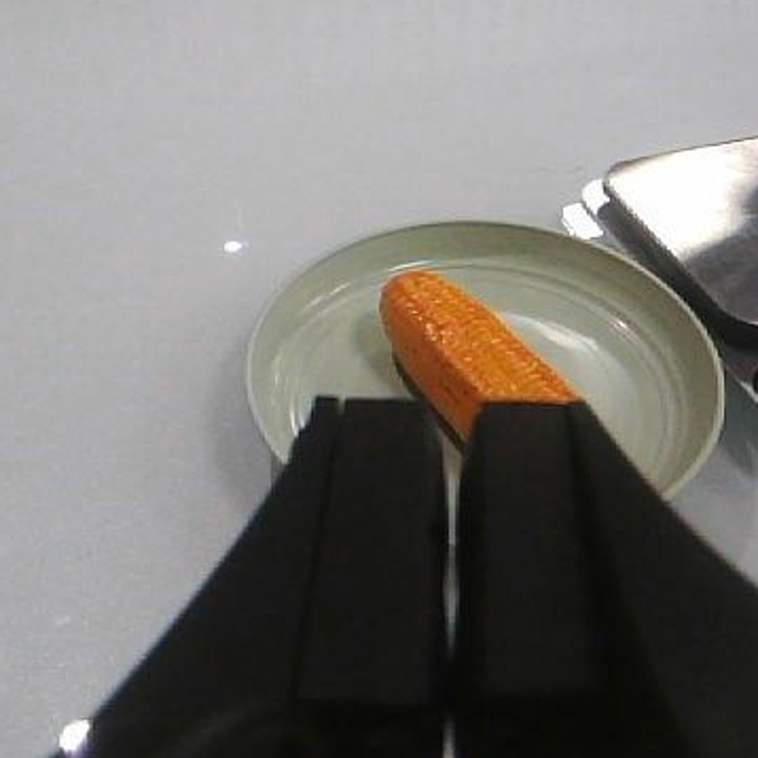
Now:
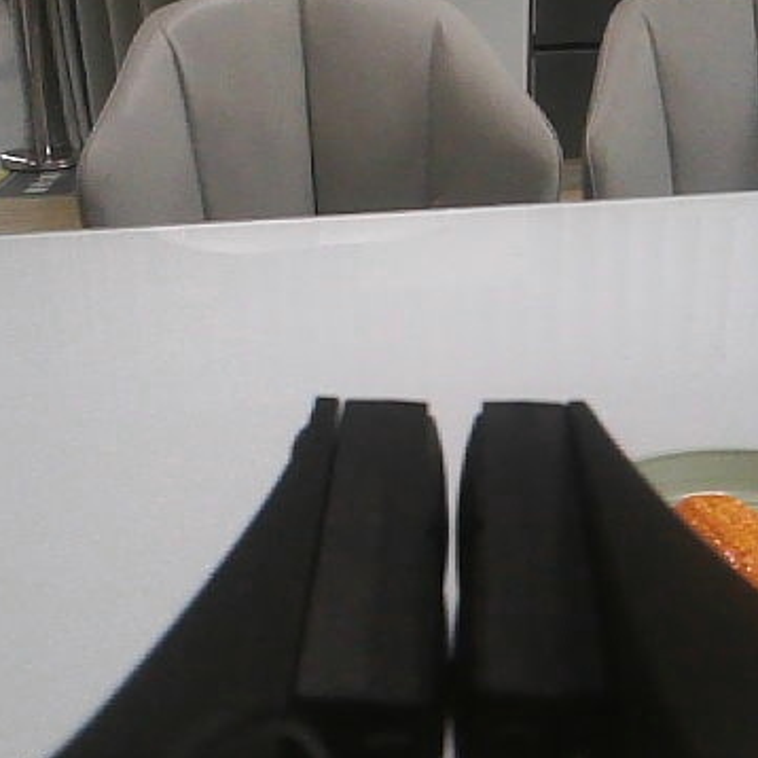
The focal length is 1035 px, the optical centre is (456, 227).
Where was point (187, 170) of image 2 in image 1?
out of view
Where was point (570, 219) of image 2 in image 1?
out of view
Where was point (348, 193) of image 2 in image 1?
out of view
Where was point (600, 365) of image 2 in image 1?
[325, 136]
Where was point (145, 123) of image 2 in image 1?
out of view
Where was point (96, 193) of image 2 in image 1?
out of view
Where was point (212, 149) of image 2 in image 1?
out of view
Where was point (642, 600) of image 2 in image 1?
on the gripper
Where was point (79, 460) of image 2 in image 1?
out of view
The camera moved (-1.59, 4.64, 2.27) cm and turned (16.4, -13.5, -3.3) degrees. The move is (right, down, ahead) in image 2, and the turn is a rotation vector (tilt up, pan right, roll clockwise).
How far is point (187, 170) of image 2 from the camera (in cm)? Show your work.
In image 1: out of view, so can't triangulate
Depth by eye ≈ 110.0 cm
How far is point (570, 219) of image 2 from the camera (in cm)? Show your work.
In image 1: out of view, so can't triangulate
Depth by eye ≈ 87.4 cm
